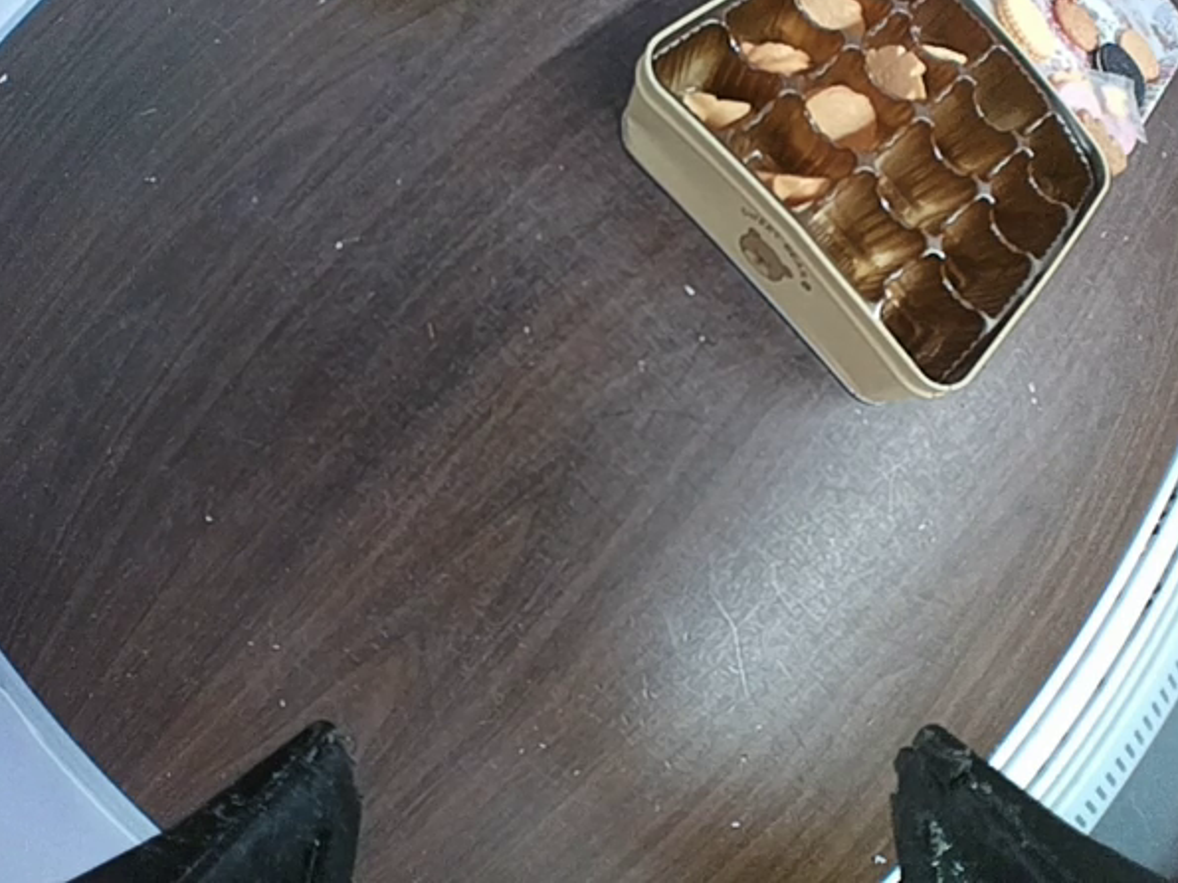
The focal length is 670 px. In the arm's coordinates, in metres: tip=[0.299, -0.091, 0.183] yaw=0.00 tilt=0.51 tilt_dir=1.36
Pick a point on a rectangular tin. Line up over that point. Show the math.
Rectangular tin: pixel (761, 234)
Where the gripper would land: (575, 589)
Gap right in the picture ≈ 0.071 m
Gap up in the picture ≈ 0.141 m
Picture right, in the arm's axes = (cos(yaw), sin(yaw)) = (cos(0.00), sin(0.00)) = (1.000, 0.000)
Picture up, in the arm's axes = (-sin(yaw), cos(yaw)) = (0.000, 1.000)
Move = gap right × picture right + gap up × picture up = 0.071 × (1.000, 0.000) + 0.141 × (0.000, 1.000) = (0.071, 0.141) m
Goal = tip + move = (0.299, -0.091) + (0.071, 0.141) = (0.370, 0.050) m
Distance to move = √(0.071² + 0.141²) = 0.158 m
Lined up before moving (within 0.02 m)? 0.158 ≥ 0.02, so no
